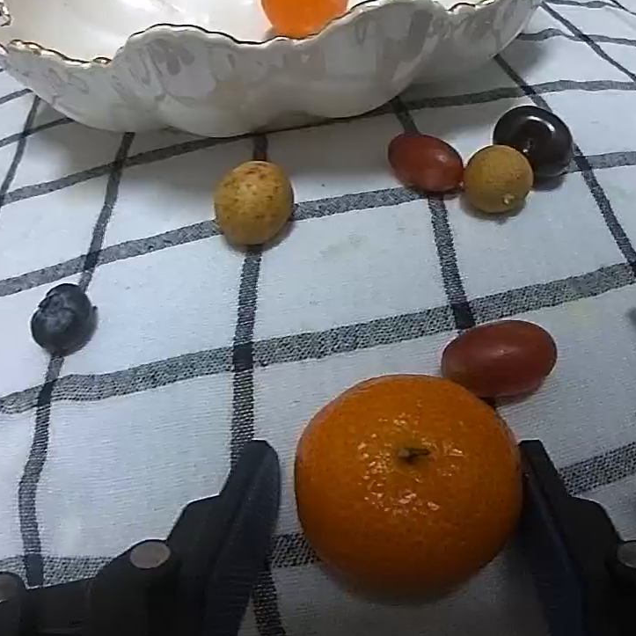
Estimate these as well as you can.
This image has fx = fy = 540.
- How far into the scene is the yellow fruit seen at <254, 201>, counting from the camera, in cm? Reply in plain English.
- 15.5 cm or so.
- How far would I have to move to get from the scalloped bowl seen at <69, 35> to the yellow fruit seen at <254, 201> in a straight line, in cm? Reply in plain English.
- My estimate is 19.1 cm.
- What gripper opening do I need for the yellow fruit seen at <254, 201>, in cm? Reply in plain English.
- About 2.5 cm.
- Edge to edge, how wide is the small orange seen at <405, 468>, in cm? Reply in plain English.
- It's about 4.3 cm across.
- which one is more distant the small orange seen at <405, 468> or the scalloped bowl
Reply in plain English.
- The scalloped bowl is the more distant one.
